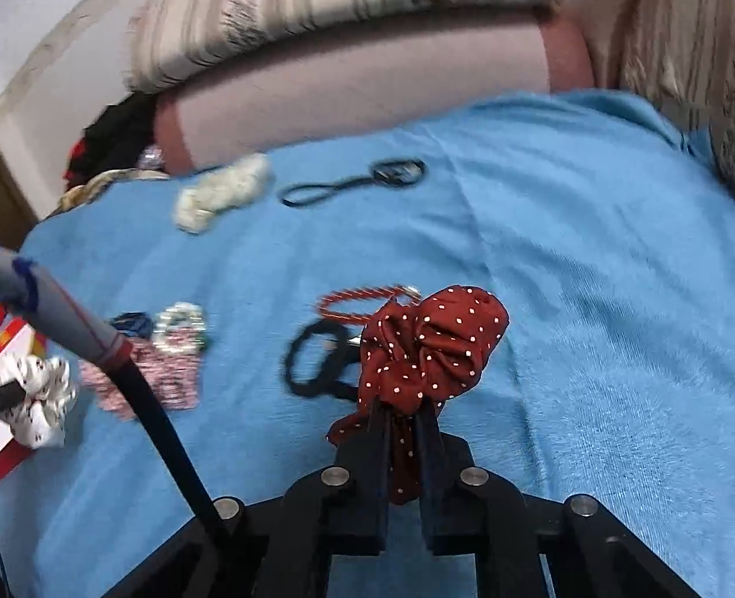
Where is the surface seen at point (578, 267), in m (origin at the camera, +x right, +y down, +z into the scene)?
(0.145, -0.024, 0.216)

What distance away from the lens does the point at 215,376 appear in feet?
0.782

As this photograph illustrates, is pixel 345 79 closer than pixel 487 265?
No

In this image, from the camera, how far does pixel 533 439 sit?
0.510ft

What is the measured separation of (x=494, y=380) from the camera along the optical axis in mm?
188

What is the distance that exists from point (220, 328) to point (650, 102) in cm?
61.1

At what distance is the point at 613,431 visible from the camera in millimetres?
143

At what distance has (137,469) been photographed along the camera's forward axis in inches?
7.69

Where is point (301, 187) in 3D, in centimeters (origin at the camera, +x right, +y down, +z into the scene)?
(-7.5, -12.4, 38.0)

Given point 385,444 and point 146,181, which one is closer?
point 385,444

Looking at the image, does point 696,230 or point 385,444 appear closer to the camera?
point 385,444

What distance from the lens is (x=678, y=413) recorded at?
0.134 m

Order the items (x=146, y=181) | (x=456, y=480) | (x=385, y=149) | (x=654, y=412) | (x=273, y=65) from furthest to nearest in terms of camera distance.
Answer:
(x=146, y=181) → (x=273, y=65) → (x=385, y=149) → (x=654, y=412) → (x=456, y=480)

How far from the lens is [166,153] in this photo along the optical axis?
1.884ft

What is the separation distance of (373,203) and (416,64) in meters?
0.293

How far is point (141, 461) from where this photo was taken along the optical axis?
199mm

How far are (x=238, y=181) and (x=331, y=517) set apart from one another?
1.289 ft

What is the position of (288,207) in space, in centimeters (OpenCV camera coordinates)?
(-8.4, -9.7, 36.2)

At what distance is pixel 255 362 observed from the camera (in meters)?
0.240

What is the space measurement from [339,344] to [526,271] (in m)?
0.136

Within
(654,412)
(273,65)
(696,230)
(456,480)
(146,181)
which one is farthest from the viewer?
(146,181)

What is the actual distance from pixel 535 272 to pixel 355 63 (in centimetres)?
43.5
